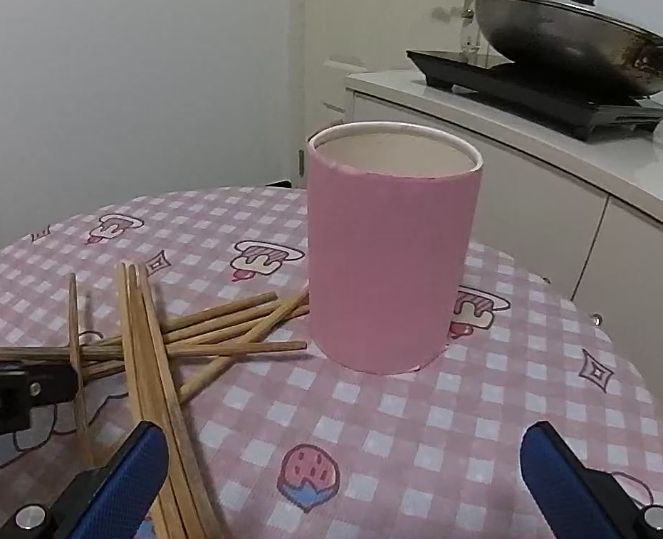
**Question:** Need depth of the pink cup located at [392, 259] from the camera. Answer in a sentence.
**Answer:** Its depth is about 18.1 cm.

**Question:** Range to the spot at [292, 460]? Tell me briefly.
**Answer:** Roughly 17.8 cm.

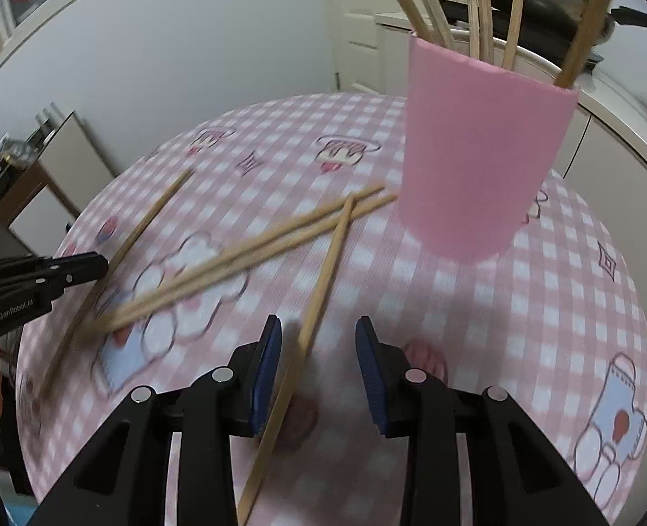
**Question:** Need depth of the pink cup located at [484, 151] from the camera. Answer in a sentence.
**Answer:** Its depth is about 8.5 cm.

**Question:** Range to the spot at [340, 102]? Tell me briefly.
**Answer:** Roughly 25.9 cm.

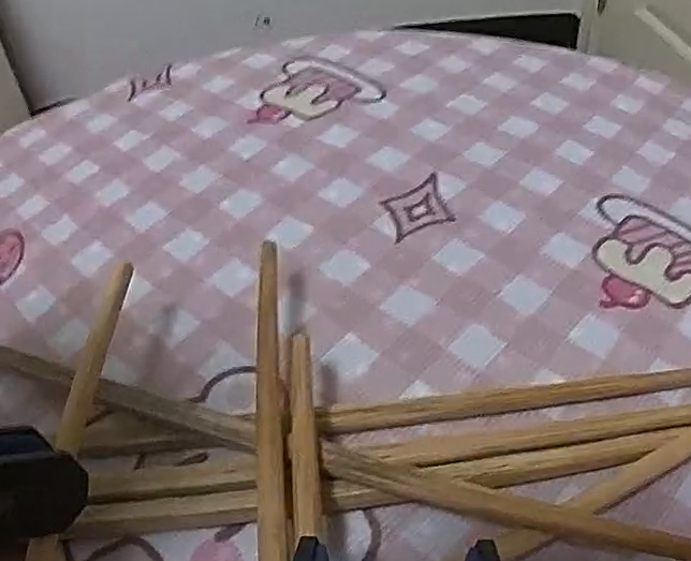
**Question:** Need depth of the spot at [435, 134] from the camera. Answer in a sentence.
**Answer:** Its depth is about 24.2 cm.

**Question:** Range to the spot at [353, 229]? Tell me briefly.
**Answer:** Roughly 20.9 cm.

